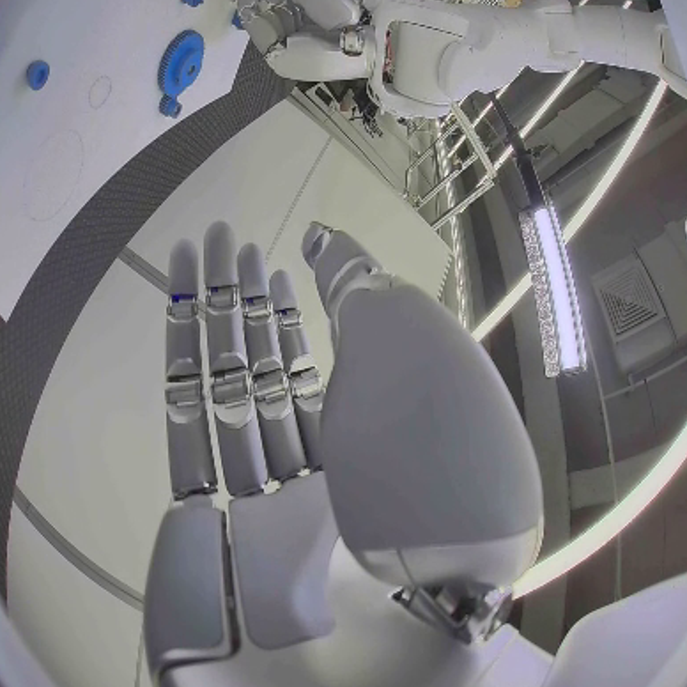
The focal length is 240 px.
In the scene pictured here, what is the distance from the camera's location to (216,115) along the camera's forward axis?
0.963 ft

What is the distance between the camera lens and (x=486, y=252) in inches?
89.11

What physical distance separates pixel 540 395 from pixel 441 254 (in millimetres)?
1431

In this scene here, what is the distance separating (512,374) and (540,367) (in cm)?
28.1

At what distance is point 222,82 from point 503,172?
3.10 metres

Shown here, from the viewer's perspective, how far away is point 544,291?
18.83 inches

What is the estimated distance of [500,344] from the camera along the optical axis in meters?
2.04

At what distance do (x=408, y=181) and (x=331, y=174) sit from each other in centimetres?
161.7

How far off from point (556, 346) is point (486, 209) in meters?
2.53

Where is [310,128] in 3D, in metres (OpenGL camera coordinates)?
(-0.169, 0.849, -0.991)

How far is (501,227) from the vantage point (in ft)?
6.96

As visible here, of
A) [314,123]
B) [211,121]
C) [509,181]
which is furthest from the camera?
[509,181]

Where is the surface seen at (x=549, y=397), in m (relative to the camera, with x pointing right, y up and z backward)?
(1.722, -0.389, -1.547)

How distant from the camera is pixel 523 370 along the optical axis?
1.80 meters

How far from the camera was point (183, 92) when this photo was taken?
0.18 metres

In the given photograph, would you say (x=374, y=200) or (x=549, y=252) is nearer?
(x=549, y=252)

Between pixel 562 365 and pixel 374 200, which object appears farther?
pixel 374 200

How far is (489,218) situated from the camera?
7.466 ft

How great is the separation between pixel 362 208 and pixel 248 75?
0.87 metres

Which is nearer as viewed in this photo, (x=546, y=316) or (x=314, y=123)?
(x=546, y=316)

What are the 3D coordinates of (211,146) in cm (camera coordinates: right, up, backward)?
(-24.9, 29.0, -34.7)

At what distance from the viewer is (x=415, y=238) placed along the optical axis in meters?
1.18

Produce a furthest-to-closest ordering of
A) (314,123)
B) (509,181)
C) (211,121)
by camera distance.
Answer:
(509,181), (314,123), (211,121)
